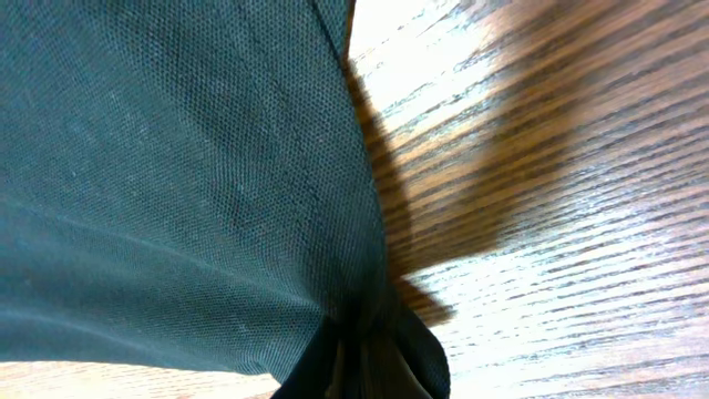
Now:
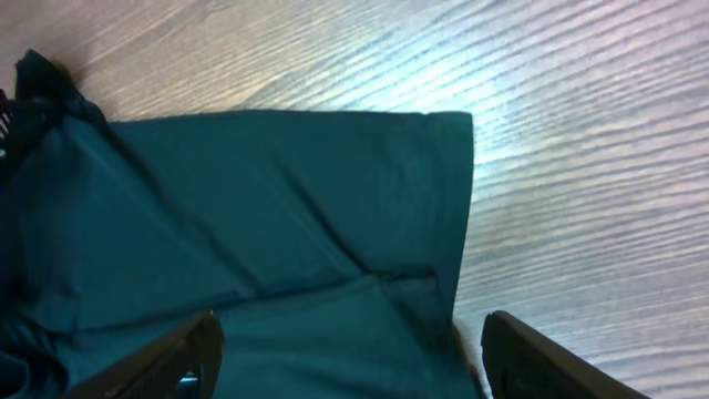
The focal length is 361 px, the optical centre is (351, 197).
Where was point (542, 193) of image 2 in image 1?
out of view
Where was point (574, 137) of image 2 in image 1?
out of view
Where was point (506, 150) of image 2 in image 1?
out of view
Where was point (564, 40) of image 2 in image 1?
out of view
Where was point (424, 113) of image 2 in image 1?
out of view
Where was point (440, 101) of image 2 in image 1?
out of view
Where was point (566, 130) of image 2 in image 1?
out of view
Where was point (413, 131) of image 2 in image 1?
out of view
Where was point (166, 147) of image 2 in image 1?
out of view
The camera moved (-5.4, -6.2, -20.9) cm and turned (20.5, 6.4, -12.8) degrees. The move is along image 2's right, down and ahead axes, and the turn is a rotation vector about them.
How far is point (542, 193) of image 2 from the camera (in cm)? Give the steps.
Same point in image 1: out of view, so can't triangulate
Depth ≈ 26.6 cm
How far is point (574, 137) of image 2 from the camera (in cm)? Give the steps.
Same point in image 1: out of view, so can't triangulate
Depth ≈ 25.9 cm
